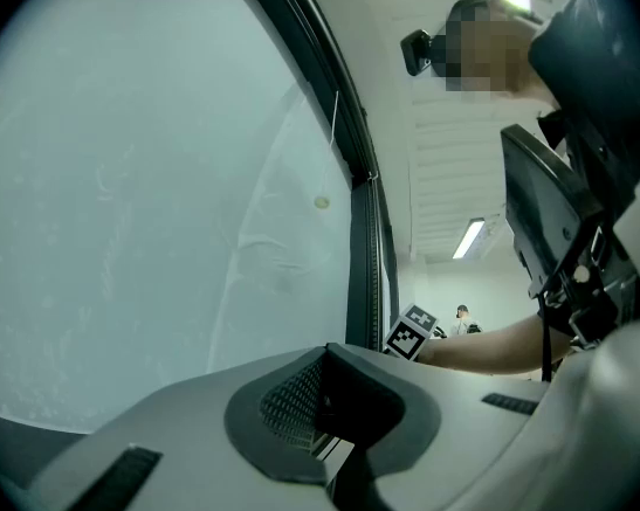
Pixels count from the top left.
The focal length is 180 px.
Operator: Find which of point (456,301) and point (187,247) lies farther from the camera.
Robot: point (456,301)
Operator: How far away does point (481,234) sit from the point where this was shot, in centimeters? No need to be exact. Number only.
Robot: 219
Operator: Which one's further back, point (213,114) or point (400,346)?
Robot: point (400,346)
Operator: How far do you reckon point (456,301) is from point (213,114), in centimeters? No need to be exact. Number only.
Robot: 344
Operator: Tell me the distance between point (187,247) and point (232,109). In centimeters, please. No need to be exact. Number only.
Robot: 18
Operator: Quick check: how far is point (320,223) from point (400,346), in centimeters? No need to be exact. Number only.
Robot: 28
